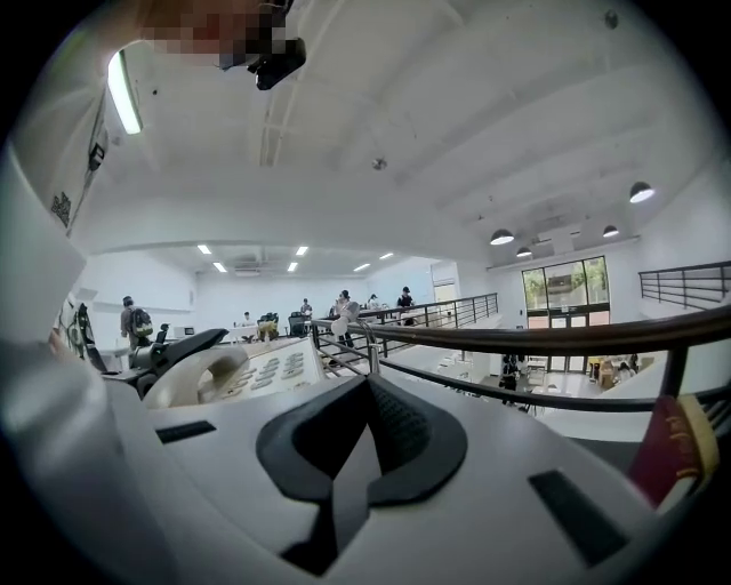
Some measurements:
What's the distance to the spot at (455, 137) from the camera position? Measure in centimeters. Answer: 212.3 centimeters from the camera.
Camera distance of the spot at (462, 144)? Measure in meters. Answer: That's 2.235 meters.
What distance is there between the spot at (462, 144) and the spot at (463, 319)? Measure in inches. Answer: 182.1 inches
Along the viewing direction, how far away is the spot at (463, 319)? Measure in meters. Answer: Maybe 5.005 meters.
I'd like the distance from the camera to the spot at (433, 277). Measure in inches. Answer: It's about 225.5 inches away.
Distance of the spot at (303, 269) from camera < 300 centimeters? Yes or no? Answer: No
